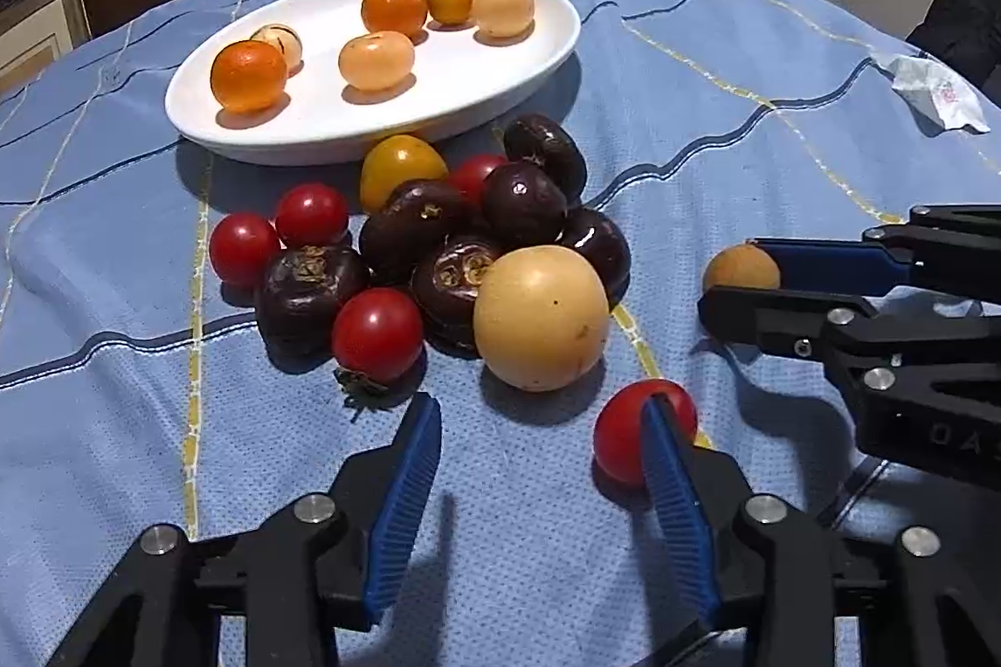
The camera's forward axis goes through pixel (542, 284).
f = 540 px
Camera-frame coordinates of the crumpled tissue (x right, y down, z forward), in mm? [272, -122, 279]
